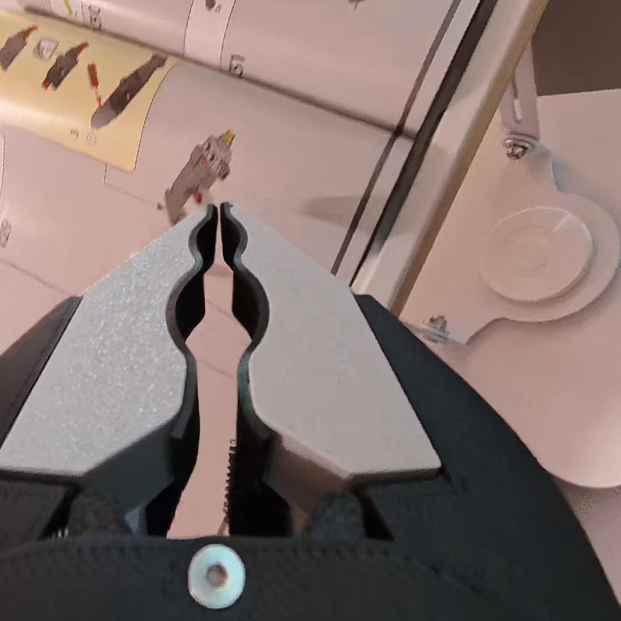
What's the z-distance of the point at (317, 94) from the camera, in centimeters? approx. 16.8 cm
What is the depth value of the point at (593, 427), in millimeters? approx. 283 mm
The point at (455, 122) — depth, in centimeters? approx. 16.4 cm
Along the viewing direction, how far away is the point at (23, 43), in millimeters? approx. 160 mm
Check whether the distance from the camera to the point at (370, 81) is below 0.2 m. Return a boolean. true
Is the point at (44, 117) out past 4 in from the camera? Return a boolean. true
